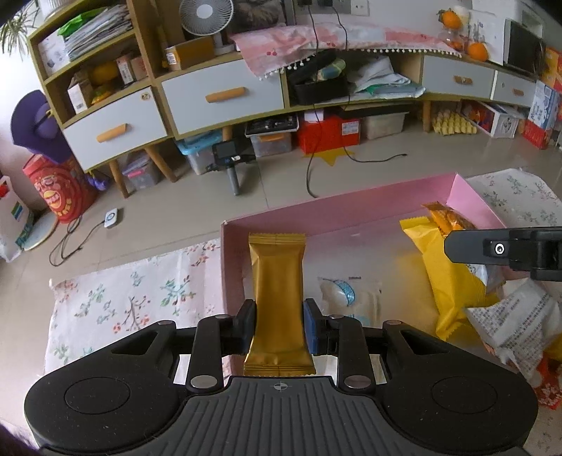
Query: So how far away from us is pixel 482,171 in this picture? (in mm)
Result: 794
Query: What distance separates pixel 174,225 from pixel 374,228? (in mm)
Result: 682
Query: Of the two, pixel 250,282 and pixel 222,404, which one is farther back?
Result: pixel 250,282
Query: Could you estimate how far pixel 374,228 is from the camera? (in mm)
Result: 249
Query: Which of pixel 174,225 or pixel 359,200 is the shorter distance from the camera?
Result: pixel 359,200
Query: Pixel 475,287 is how far from the camera? (in mm)
Result: 151
Query: Pixel 222,404 to pixel 359,200, how far? (in mm)
Result: 214
Query: Checking: how far is pixel 250,282 from pixel 475,287? (in mm)
Result: 183
